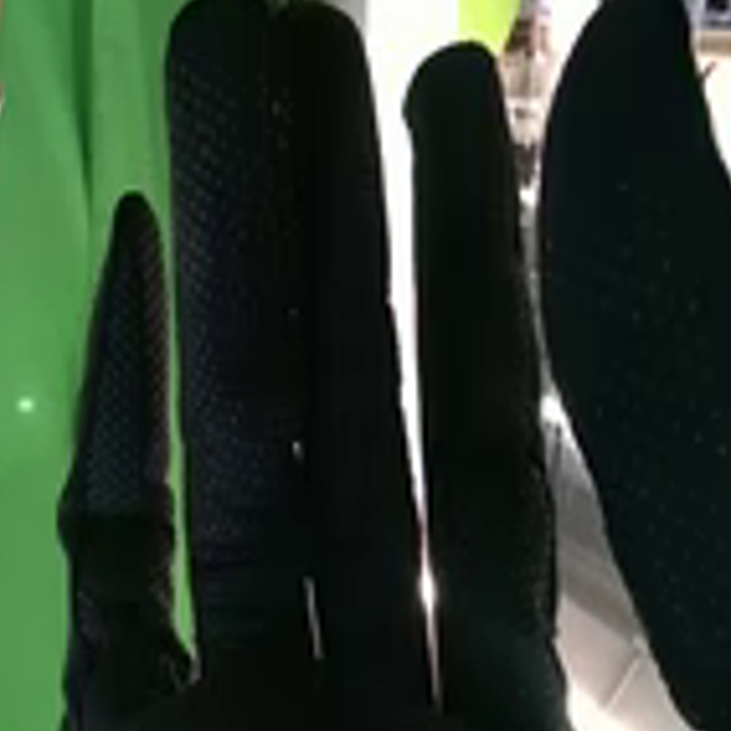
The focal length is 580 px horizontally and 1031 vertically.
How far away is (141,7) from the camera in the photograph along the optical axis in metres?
1.297

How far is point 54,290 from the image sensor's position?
1.251 metres

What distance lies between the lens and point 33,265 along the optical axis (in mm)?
1208

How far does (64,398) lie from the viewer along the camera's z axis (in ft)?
4.322

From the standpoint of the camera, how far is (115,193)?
1310 millimetres

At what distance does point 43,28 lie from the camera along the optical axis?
1.140m

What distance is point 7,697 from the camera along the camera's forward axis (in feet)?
4.431

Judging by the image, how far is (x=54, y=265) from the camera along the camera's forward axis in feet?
4.067

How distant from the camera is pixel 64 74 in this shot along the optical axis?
1.184 meters

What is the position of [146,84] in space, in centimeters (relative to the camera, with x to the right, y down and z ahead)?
(-51.5, -37.0, 133.0)
